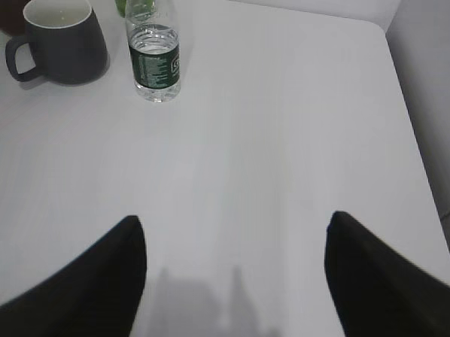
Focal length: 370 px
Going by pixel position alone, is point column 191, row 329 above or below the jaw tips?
In the camera image, point column 191, row 329 is below the jaw tips.

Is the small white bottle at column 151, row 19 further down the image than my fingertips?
No.

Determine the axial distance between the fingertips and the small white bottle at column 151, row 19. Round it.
The small white bottle at column 151, row 19: 33cm.

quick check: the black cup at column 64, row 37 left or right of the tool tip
The black cup at column 64, row 37? left.

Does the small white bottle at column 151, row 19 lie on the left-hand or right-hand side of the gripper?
Confirmed: left.

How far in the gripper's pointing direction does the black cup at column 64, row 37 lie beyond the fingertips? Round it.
34cm forward.

